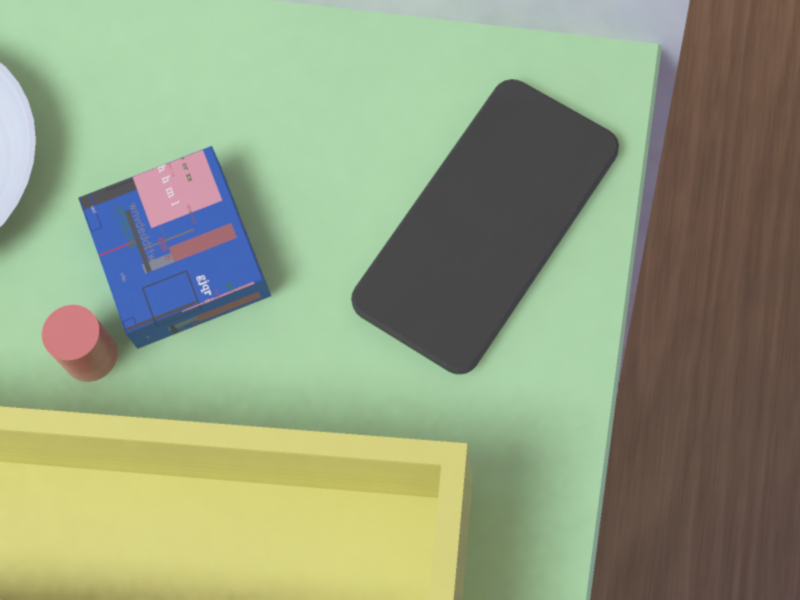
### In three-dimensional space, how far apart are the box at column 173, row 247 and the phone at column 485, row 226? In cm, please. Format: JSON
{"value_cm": 15.8}

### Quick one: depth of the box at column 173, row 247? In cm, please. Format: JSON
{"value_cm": 82.5}

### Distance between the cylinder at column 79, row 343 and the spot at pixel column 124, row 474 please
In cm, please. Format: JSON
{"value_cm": 6.9}

